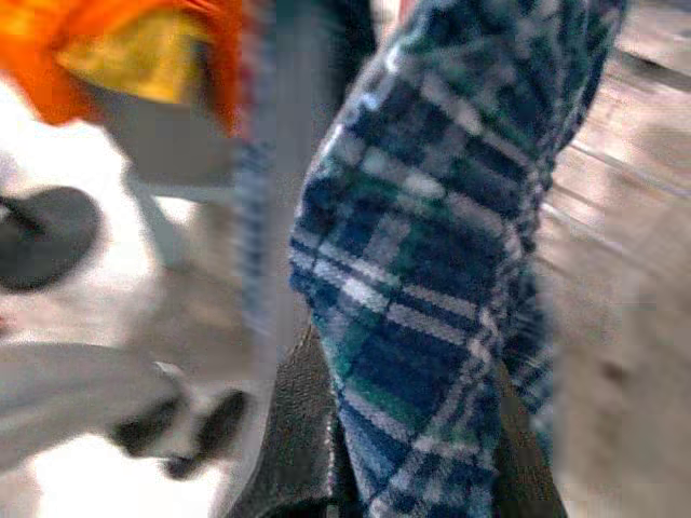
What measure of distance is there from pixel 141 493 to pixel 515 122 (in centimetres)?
93.5

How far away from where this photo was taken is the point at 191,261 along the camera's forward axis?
3.241ft

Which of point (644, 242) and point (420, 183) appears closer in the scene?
point (420, 183)

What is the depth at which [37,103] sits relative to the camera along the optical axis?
1.671ft

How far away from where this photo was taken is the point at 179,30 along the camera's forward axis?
496mm

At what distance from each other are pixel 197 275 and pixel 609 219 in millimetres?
939

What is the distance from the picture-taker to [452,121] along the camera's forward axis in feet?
0.20

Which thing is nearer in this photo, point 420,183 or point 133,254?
point 420,183

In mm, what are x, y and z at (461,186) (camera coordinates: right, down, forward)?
(16, -9, 61)

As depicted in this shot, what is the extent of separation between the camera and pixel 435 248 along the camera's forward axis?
6.0 cm

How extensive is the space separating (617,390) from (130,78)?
96.1 cm

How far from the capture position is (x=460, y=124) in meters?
0.06

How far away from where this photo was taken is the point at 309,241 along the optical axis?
61 millimetres

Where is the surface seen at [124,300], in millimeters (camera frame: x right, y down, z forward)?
(-476, 101, 943)

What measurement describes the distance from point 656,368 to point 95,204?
1295mm

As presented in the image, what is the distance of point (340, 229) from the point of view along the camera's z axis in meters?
0.06

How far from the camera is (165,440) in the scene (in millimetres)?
608

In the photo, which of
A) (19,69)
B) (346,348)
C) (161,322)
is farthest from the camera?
(161,322)

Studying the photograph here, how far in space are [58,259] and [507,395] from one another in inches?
45.50

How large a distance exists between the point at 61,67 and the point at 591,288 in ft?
3.22

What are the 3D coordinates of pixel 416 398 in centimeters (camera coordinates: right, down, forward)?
(0.9, 1.9, 5.8)

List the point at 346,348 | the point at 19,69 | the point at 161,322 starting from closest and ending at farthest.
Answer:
the point at 346,348
the point at 19,69
the point at 161,322
